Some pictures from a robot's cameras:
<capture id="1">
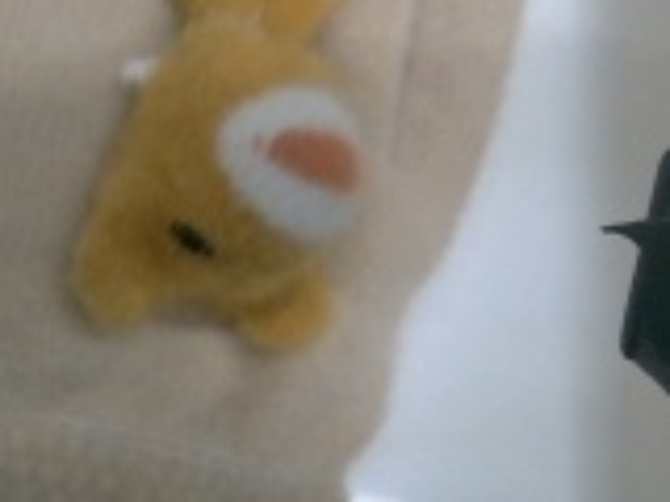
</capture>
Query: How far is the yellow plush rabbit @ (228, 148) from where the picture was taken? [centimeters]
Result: 15.7 cm
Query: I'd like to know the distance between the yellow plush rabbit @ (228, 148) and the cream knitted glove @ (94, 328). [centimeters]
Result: 4.0 cm
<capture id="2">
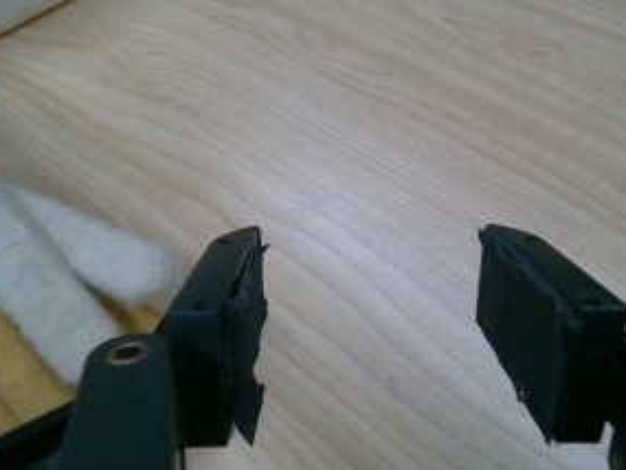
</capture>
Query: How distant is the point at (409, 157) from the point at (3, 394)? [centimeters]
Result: 18.8 cm
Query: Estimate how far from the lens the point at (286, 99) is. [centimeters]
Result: 26.8 cm
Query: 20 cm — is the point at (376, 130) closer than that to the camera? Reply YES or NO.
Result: NO
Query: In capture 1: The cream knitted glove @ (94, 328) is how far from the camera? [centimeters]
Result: 15.9 cm
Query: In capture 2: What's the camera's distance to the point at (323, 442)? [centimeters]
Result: 16.7 cm
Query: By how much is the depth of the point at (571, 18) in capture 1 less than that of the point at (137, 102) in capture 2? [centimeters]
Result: 8.6 cm
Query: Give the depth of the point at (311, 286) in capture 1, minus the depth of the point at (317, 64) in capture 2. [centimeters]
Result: -10.7 cm
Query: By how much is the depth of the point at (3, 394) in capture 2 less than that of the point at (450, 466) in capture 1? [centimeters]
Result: 3.5 cm
